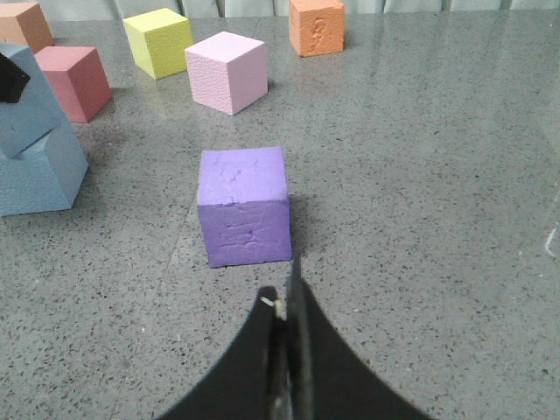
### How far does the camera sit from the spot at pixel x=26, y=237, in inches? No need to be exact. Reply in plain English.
Maybe 13 in.

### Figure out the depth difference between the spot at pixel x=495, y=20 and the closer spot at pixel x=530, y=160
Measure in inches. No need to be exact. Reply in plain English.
About 10 in further away.

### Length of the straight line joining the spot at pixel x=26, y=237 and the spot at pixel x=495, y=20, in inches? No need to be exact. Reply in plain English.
Estimated: 26 in.

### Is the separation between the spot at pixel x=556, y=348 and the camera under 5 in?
no

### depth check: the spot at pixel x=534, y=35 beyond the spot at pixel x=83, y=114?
yes

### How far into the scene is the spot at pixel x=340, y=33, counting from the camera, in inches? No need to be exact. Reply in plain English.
About 22 in from the camera.

